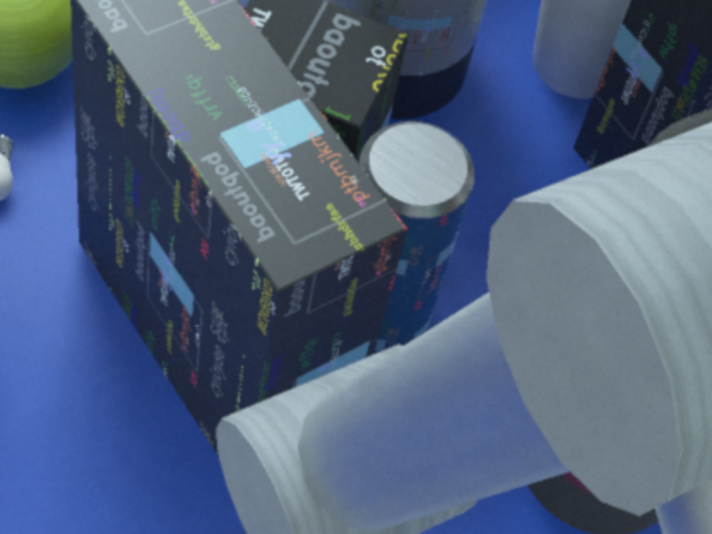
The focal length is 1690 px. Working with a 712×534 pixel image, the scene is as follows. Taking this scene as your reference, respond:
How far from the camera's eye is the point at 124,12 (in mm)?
713

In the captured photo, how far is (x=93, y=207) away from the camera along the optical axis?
0.83m

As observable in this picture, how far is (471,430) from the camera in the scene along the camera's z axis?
1.429 feet

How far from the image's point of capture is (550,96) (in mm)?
970

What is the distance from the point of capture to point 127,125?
0.73m

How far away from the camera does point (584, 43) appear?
3.030ft

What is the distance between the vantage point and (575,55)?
3.070ft

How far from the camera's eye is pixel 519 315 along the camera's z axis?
35.6 centimetres
